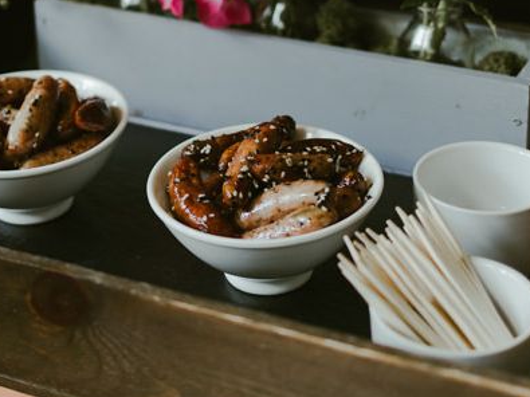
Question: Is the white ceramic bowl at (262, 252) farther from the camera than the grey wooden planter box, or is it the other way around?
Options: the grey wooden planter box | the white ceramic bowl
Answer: the grey wooden planter box

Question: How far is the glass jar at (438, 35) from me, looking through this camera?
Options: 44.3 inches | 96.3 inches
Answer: 44.3 inches

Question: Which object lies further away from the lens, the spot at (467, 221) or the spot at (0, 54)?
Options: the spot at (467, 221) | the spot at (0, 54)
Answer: the spot at (0, 54)

